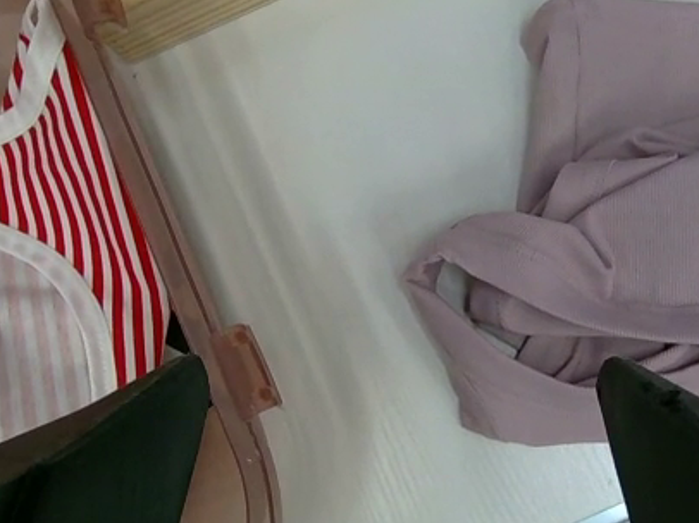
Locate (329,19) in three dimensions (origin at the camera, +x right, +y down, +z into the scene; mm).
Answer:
(-11, -142, 403)

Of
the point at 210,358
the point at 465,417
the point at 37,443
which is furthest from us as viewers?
the point at 465,417

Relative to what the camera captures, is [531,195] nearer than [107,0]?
No

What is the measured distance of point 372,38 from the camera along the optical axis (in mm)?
396

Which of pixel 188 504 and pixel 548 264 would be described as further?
pixel 188 504

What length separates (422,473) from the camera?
14.02 inches

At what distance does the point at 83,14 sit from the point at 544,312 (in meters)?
0.244

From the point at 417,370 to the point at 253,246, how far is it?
4.63 inches

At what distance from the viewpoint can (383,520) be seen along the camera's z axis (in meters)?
0.357

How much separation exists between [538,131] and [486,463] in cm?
18.2

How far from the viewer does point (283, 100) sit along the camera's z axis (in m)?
0.402

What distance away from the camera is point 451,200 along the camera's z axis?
0.373 m

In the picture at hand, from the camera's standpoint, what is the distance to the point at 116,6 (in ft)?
0.970

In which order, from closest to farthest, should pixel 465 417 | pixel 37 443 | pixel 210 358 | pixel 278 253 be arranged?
pixel 37 443, pixel 210 358, pixel 465 417, pixel 278 253

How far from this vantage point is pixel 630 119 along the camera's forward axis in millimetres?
347

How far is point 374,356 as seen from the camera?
0.370m

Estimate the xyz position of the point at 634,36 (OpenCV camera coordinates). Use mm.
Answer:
(154, -122, 353)

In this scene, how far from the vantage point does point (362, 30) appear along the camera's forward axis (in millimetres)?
398

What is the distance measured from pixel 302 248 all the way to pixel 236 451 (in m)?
0.140

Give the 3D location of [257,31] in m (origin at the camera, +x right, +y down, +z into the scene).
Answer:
(-0.054, -0.136, 0.411)

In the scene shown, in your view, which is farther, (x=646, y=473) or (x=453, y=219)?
(x=453, y=219)

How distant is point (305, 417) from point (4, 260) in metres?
0.170

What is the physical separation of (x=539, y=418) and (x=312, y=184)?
18.1cm
